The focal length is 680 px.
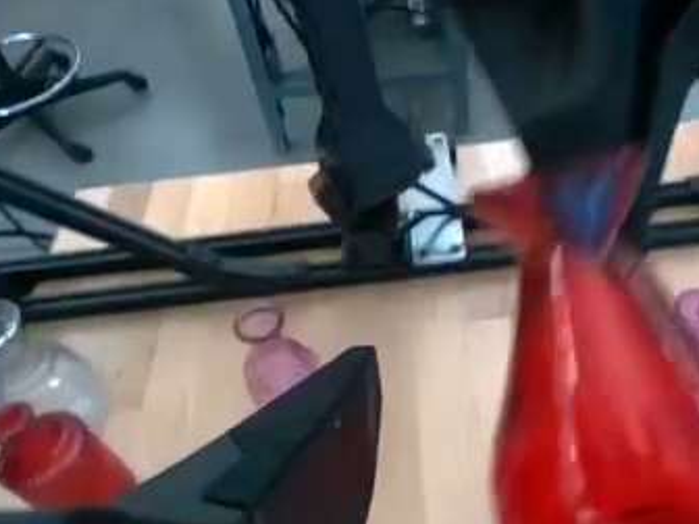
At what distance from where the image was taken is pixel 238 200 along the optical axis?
76.3 cm

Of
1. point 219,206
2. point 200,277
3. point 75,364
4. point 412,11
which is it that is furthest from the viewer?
point 412,11

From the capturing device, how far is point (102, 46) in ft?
8.670

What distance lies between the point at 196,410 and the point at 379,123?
0.287m

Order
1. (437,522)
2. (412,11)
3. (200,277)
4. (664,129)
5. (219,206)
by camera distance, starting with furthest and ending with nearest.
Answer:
(412,11) → (219,206) → (200,277) → (437,522) → (664,129)

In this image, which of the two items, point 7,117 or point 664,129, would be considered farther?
point 7,117

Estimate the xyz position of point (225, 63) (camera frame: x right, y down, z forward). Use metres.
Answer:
(-0.412, -0.686, 2.441)

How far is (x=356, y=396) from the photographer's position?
8.9 centimetres

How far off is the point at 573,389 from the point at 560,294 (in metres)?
0.021

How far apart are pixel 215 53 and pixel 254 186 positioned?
1.882m

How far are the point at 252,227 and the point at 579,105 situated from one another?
1.976ft

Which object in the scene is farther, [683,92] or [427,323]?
[427,323]

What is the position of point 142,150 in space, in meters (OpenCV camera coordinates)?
(-0.610, -0.337, 2.186)

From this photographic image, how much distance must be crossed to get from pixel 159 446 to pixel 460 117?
1622mm

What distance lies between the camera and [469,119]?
2.009 meters

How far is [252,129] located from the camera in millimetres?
2165

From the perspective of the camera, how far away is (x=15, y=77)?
234.2cm

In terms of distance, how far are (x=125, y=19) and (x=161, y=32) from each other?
0.205m

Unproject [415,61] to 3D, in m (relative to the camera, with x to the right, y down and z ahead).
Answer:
(0.213, -0.635, 2.134)

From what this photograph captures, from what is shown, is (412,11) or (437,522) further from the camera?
(412,11)

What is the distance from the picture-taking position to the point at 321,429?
7.7 cm

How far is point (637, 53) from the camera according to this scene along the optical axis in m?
0.153

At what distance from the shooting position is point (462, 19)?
6.72 inches
